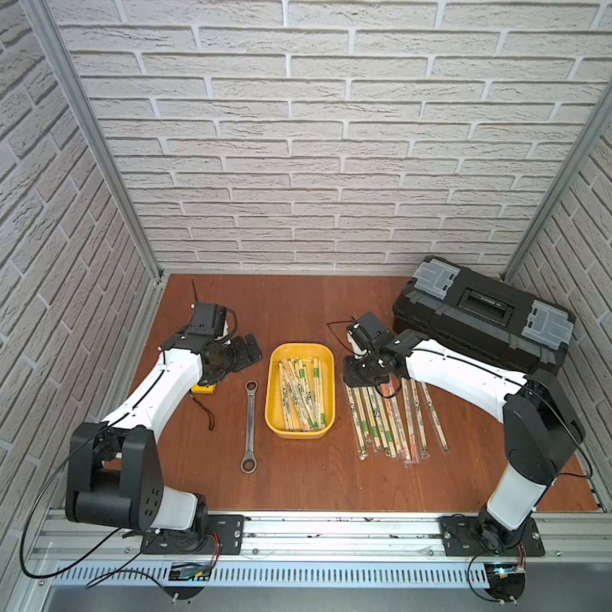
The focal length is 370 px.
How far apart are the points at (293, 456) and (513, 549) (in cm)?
46.8
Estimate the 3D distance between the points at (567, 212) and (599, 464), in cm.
64.1
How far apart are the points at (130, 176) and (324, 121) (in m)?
0.54
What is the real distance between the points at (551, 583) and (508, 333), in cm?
49.7
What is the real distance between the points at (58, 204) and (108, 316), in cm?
31.5
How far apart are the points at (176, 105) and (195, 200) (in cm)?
25.7
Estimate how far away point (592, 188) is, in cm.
90.1
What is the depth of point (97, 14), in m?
0.73
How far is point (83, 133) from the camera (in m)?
0.88
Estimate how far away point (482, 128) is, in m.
0.91
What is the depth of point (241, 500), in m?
0.81
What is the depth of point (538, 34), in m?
0.75
